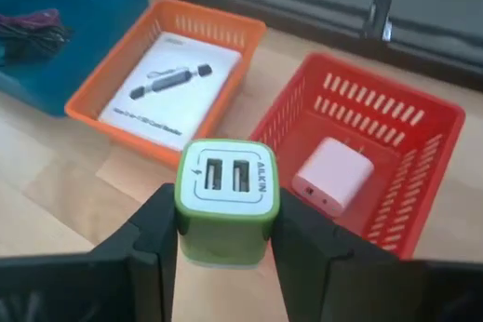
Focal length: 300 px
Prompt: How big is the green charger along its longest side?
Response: 46 mm

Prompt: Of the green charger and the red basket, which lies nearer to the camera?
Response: the green charger

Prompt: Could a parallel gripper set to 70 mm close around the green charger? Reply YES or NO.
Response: YES

